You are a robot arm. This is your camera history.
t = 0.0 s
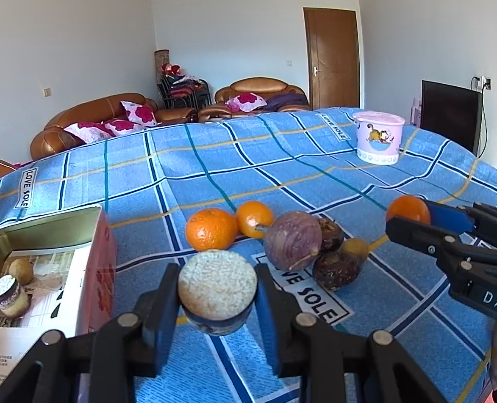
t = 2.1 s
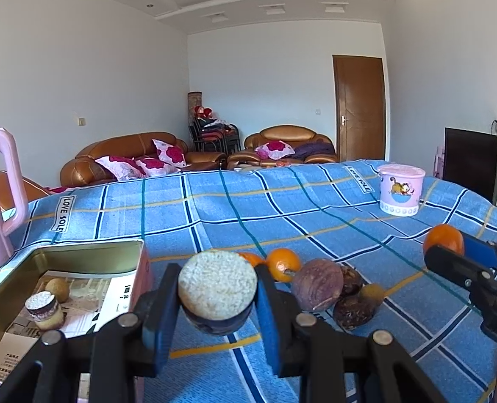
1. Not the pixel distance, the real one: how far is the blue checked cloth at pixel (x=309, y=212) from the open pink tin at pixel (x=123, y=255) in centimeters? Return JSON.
{"value_cm": 31.4}
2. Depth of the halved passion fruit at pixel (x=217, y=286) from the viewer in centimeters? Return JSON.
{"value_cm": 10.2}
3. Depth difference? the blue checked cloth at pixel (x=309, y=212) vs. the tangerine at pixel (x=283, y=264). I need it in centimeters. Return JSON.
{"value_cm": 19.0}
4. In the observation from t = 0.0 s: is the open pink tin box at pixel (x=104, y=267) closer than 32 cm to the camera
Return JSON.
{"value": true}
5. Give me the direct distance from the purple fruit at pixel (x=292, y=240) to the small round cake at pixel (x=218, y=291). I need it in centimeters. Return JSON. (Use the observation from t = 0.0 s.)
{"value_cm": 9.7}
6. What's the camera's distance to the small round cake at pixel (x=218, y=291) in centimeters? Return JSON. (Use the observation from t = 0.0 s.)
{"value_cm": 10.1}
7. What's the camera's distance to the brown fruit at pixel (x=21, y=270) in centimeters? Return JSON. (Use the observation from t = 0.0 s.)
{"value_cm": 17.0}
